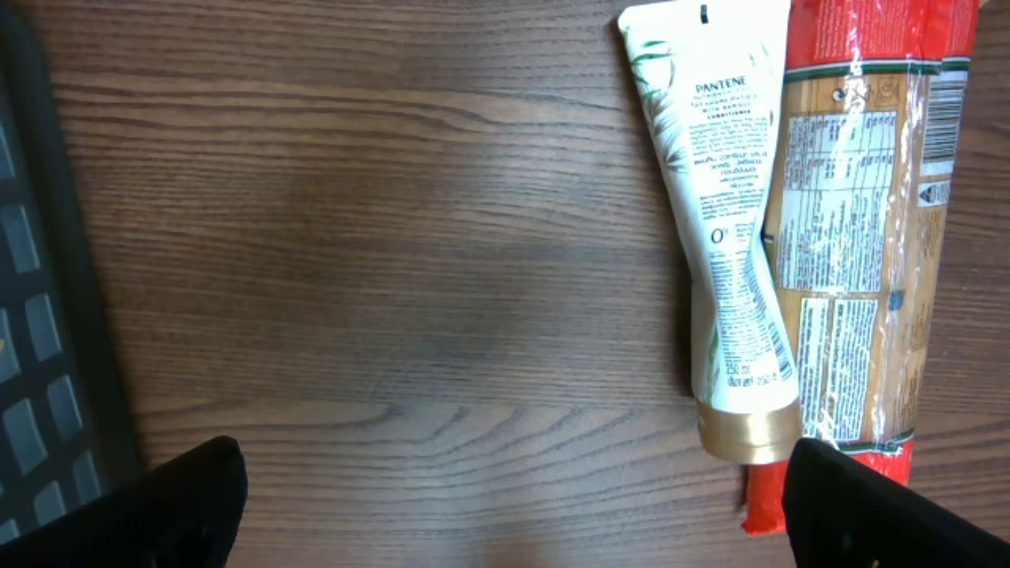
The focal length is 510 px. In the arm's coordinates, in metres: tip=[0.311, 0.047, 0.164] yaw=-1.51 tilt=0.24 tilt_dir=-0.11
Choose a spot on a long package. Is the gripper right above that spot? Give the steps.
Long package: at (878, 52)
Going straight down, the gripper lands at: (491, 278)
Error right in the picture ≈ 0.165 m
Error up in the picture ≈ 0.106 m
Picture right, in the arm's axes = (cos(yaw), sin(yaw)) = (cos(-1.51), sin(-1.51)) = (0.061, -0.998)
Picture up, in the arm's axes = (-sin(yaw), cos(yaw)) = (0.998, 0.061)
Move = error right * picture right + error up * picture up = 0.165 * (0.061, -0.998) + 0.106 * (0.998, 0.061) = (0.116, -0.158) m
Target = tip + move = (0.311, 0.047) + (0.116, -0.158) = (0.427, -0.111) m
Length of the move = sqrt(0.116^2 + (-0.158)^2) = 0.196 m
Lined up (within 0.02 m)? 0.196 >= 0.02, so no
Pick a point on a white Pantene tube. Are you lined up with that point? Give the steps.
White Pantene tube: at (706, 46)
Going straight down, the gripper lands at: (491, 278)
Error right in the picture ≈ 0.092 m
Error up in the picture ≈ 0.109 m
Picture right, in the arm's axes = (cos(yaw), sin(yaw)) = (cos(-1.51), sin(-1.51)) = (0.061, -0.998)
Picture up, in the arm's axes = (-sin(yaw), cos(yaw)) = (0.998, 0.061)
Move = error right * picture right + error up * picture up = 0.092 * (0.061, -0.998) + 0.109 * (0.998, 0.061) = (0.114, -0.085) m
Target = tip + move = (0.311, 0.047) + (0.114, -0.085) = (0.425, -0.038) m
Length of the move = sqrt(0.114^2 + (-0.085)^2) = 0.142 m
Lined up (within 0.02 m)? 0.142 >= 0.02, so no
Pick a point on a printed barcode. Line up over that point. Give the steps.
Printed barcode: at (944, 103)
Going straight down, the gripper lands at: (491, 278)
Error right in the picture ≈ 0.197 m
Error up in the picture ≈ 0.086 m
Picture right, in the arm's axes = (cos(yaw), sin(yaw)) = (cos(-1.51), sin(-1.51)) = (0.061, -0.998)
Picture up, in the arm's axes = (-sin(yaw), cos(yaw)) = (0.998, 0.061)
Move = error right * picture right + error up * picture up = 0.197 * (0.061, -0.998) + 0.086 * (0.998, 0.061) = (0.098, -0.191) m
Target = tip + move = (0.311, 0.047) + (0.098, -0.191) = (0.409, -0.144) m
Length of the move = sqrt(0.098^2 + (-0.191)^2) = 0.215 m
Lined up to begin with (within 0.02 m)? 0.215 >= 0.02, so no
